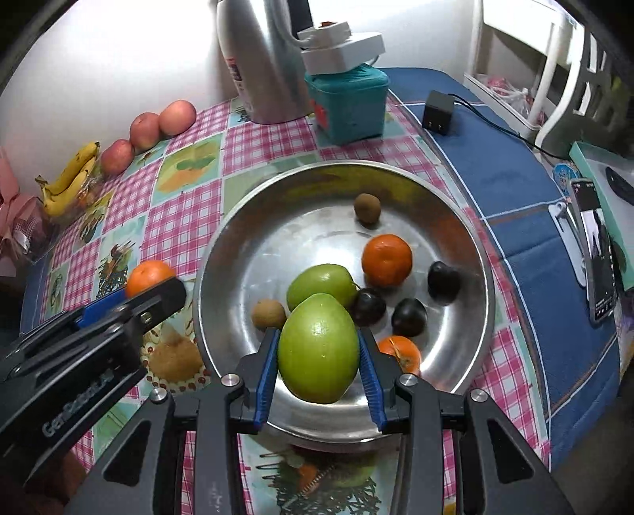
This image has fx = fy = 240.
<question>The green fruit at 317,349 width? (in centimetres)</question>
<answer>3</answer>
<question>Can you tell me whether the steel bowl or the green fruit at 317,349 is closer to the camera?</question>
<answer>green fruit</answer>
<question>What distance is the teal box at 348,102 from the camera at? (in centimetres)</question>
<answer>21</answer>
